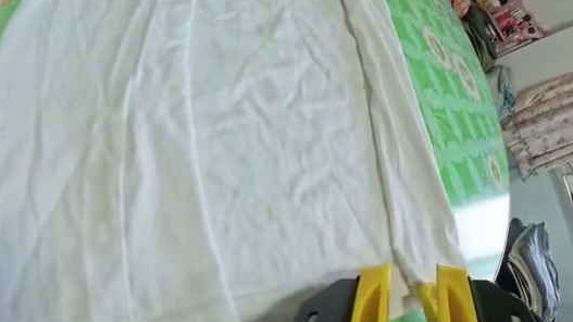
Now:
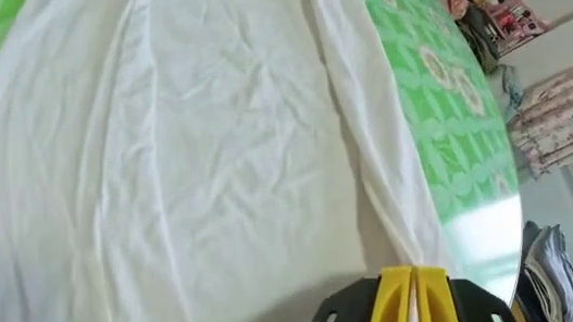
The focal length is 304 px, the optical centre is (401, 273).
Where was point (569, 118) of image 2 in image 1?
[560, 121]
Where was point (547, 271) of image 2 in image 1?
[529, 266]
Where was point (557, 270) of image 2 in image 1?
[539, 266]
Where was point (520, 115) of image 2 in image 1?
[512, 116]
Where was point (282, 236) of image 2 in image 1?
[293, 145]
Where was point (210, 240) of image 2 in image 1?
[228, 132]
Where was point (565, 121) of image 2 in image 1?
[557, 124]
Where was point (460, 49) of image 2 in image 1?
[461, 39]
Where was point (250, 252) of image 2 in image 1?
[263, 151]
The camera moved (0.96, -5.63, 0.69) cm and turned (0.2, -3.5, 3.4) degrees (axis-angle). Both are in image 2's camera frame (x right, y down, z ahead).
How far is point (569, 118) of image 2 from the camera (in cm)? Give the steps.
Same point in image 1: (560, 121)
Lens distortion: too large to triangulate
Depth by eye ≈ 156.4 cm
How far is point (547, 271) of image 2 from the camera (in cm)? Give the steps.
Same point in image 1: (529, 266)
Lens distortion: too large to triangulate
Depth by eye ≈ 118.8 cm
